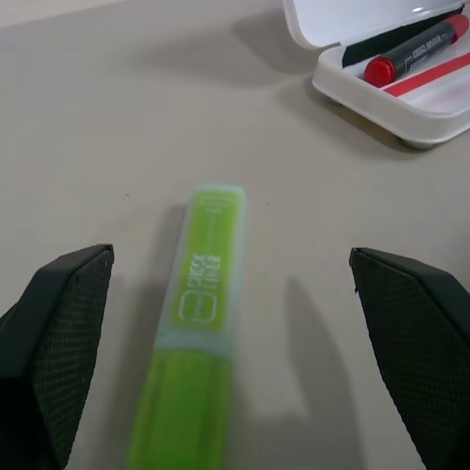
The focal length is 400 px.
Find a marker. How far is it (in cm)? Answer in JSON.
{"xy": [390, 66], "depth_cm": 22.0}
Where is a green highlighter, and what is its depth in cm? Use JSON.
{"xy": [180, 429], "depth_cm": 9.3}
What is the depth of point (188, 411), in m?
0.096
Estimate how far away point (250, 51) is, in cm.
28.0
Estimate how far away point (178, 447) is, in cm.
9.1
